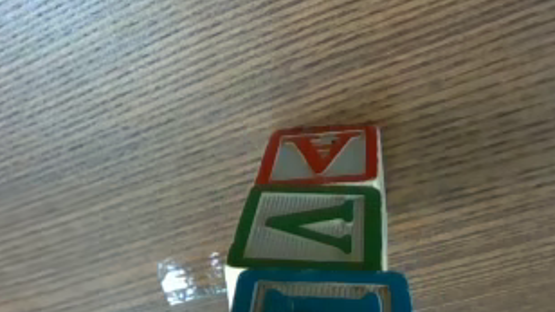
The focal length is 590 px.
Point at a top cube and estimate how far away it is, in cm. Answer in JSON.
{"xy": [319, 154], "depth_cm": 14.6}
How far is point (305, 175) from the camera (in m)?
0.136
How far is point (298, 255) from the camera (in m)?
0.112
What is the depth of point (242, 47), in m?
0.153
